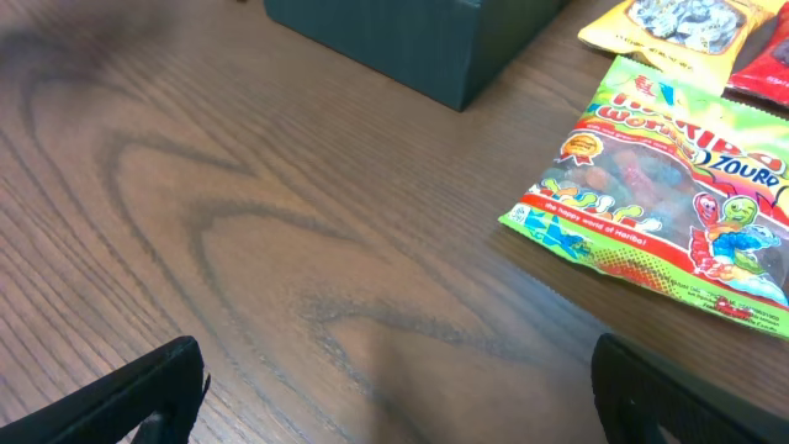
Need the left-right offset of the red packet at (760, 80) wrt the fingertips. right 262 millimetres
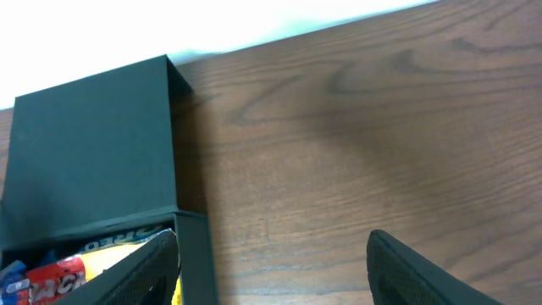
Need the left-right offset of the red packet wrt the fingertips. left 224 millimetres
